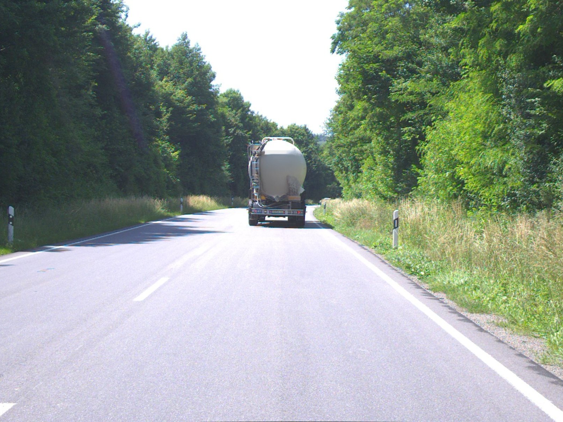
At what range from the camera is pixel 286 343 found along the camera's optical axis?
1212 cm

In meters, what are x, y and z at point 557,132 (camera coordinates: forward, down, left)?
(28.56, -1.85, -6.55)

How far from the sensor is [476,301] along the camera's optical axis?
653 inches

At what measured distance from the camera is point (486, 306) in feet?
51.2

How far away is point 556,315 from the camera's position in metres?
14.9

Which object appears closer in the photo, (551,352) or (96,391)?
(96,391)

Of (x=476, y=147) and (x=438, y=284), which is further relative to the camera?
(x=476, y=147)

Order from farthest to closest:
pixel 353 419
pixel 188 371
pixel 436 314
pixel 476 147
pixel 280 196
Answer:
pixel 280 196 > pixel 476 147 > pixel 436 314 > pixel 188 371 > pixel 353 419

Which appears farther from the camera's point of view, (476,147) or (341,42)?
(341,42)

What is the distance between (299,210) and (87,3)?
13.2 metres

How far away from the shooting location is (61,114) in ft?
191

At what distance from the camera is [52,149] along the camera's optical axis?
179 feet

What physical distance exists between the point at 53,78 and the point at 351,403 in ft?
149

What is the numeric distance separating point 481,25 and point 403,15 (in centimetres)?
3446

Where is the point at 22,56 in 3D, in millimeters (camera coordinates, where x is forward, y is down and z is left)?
(41880, -5326, 8969)

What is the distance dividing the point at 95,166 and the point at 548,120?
41.7 m

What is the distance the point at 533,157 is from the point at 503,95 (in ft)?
15.2

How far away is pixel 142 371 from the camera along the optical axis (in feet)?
33.1

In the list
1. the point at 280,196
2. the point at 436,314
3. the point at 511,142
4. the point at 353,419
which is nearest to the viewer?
the point at 353,419

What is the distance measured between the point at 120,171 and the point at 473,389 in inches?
2533

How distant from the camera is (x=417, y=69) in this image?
186 ft

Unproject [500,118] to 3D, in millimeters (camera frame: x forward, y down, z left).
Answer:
(34460, -2630, -6287)

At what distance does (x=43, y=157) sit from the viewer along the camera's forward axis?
165 ft
